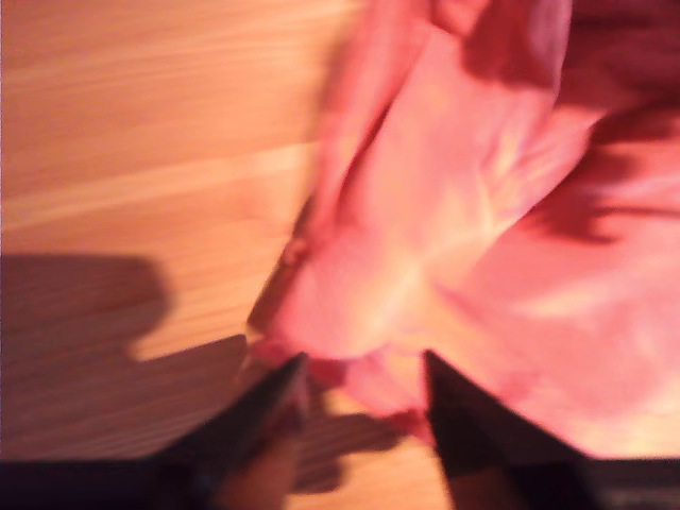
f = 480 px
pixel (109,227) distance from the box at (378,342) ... Not in this picture.
sensor-to-cloth at (478,235) distance ... 19.9cm.
depth of pixel (286,23) ... 19.1cm.
